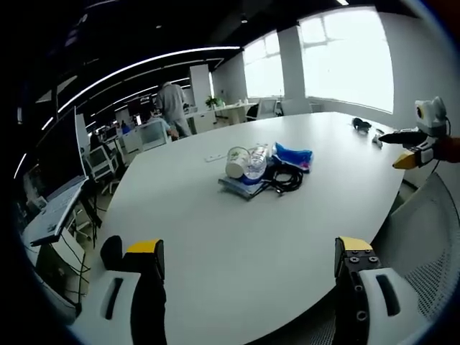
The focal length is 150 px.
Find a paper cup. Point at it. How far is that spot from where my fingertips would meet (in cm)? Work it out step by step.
Where the fingertips would meet: pixel (241, 235), depth ≈ 12.4 cm
Paper cup: pixel (238, 154), depth ≈ 44.2 cm
Forward = object depth − fingertip depth = 44.2 − 12.4 = 31.8 cm
Right of the fingertips ≈ -1.4 cm
Down from the fingertips ≈ -11.4 cm
Straight-line distance = √(forward² + right² + down²) = √(31.8² + (-1.4)² + (-11.4)²) = 33.8 cm
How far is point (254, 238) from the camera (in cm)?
26.7
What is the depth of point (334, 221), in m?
0.27
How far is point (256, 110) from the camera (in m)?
2.55
